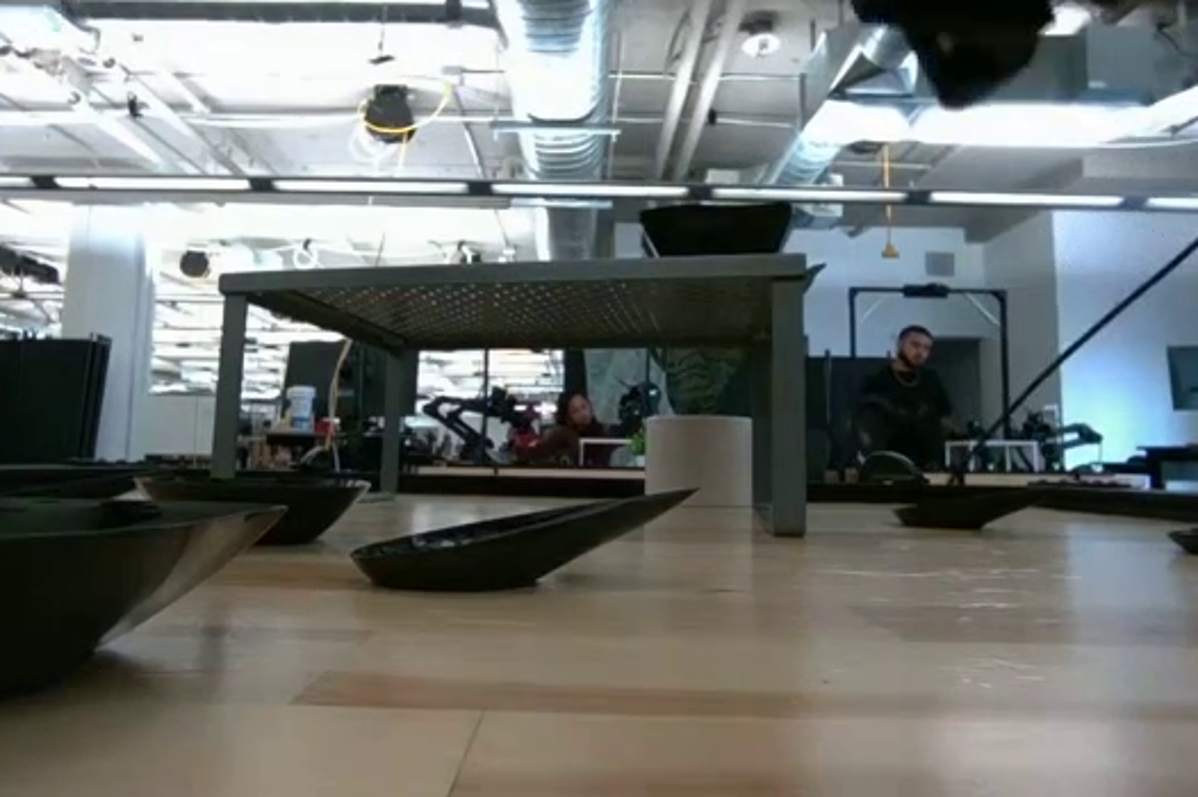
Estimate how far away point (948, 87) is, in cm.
33.4
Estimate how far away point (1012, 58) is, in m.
0.30
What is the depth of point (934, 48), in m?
0.33
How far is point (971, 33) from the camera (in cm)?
26.5
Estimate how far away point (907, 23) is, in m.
0.26
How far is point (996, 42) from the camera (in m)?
0.27
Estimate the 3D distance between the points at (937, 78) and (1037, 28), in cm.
7.0
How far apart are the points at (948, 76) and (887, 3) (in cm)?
10.8
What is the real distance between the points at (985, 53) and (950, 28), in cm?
8.0
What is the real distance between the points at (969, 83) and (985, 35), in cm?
5.3
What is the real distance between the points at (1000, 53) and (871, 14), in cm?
7.2
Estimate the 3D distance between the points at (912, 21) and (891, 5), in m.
0.01
